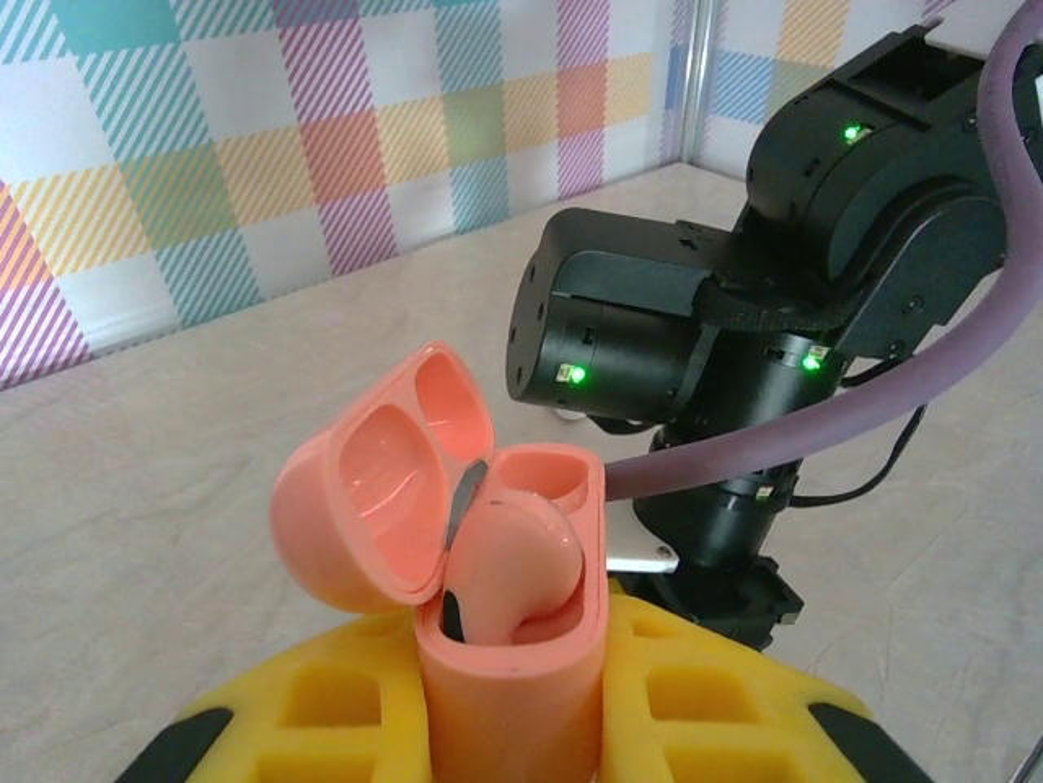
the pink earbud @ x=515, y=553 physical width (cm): 1.5
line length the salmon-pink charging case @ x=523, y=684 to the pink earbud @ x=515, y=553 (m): 0.013
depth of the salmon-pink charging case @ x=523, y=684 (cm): 6.0
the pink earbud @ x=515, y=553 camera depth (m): 0.067
